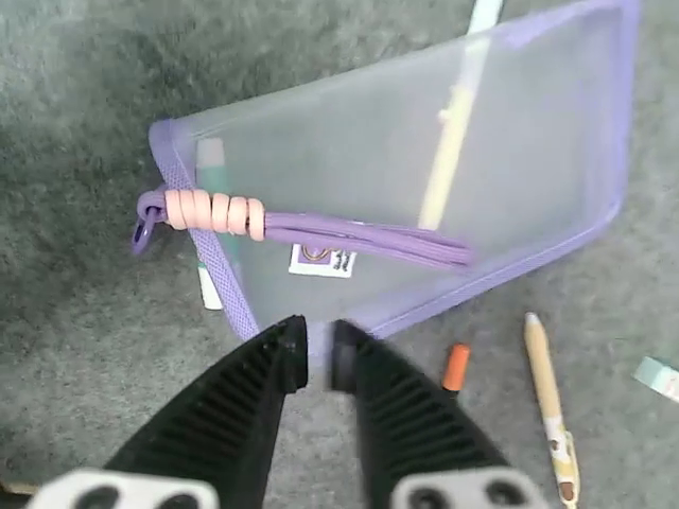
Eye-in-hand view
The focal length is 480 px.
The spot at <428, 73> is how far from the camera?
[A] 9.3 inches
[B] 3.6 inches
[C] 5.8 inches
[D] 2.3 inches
A
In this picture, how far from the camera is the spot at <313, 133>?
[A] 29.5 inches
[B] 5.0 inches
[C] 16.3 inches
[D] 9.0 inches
D
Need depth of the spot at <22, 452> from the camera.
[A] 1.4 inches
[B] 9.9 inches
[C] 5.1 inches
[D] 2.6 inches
B
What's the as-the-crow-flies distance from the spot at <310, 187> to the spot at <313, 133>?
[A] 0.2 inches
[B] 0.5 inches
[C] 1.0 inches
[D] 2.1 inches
C
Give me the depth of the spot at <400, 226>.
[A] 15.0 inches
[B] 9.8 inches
B
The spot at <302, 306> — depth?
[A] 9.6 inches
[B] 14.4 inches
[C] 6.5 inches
A
